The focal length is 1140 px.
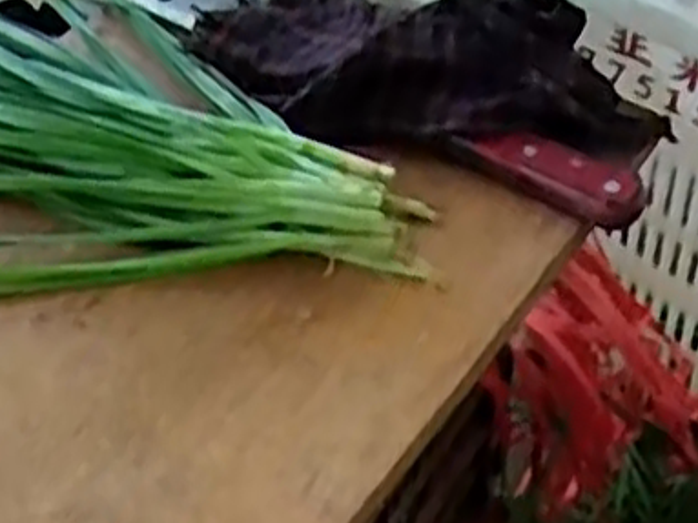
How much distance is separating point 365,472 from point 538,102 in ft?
0.670

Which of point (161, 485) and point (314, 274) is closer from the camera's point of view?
point (161, 485)

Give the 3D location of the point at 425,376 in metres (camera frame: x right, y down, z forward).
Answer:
(0.032, 0.047, 0.468)

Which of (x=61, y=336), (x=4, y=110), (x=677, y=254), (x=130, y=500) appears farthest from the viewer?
(x=677, y=254)

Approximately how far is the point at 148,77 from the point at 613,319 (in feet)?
0.864

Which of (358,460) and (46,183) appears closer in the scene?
(358,460)

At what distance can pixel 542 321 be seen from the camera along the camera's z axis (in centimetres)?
51.2

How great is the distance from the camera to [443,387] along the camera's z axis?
0.461m

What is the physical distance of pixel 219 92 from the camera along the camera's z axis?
1.849 ft

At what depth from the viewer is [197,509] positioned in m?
0.428

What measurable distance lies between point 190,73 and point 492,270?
0.634 ft

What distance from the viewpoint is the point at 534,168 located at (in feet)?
1.714

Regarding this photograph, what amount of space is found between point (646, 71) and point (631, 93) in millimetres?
24

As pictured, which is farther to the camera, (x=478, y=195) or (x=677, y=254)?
(x=677, y=254)

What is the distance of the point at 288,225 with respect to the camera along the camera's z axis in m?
0.497

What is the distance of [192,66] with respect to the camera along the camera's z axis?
1.908 feet

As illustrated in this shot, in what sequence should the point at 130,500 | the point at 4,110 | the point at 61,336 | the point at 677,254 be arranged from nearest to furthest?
the point at 130,500
the point at 61,336
the point at 4,110
the point at 677,254

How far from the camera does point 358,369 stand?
47.2 centimetres

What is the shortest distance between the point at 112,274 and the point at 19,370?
58mm

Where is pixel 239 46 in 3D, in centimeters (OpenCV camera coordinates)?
(-5.5, -10.9, 58.0)

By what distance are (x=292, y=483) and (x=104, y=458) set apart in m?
0.075

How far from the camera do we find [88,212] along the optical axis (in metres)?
0.522

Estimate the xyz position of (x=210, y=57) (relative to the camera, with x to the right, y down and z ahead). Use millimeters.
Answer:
(-71, -104, 584)
